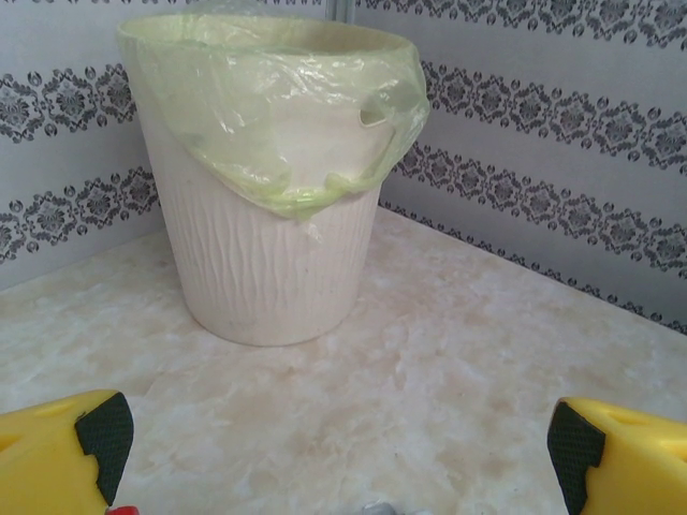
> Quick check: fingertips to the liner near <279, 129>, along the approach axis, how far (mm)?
245mm
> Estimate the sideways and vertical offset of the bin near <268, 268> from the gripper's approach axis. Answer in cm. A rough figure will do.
left 7cm / down 11cm
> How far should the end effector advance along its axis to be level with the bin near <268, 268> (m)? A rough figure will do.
0.28m
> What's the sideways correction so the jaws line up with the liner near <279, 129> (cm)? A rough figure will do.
left 4cm
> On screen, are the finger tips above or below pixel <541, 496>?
above
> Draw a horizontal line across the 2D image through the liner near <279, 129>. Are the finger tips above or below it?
below
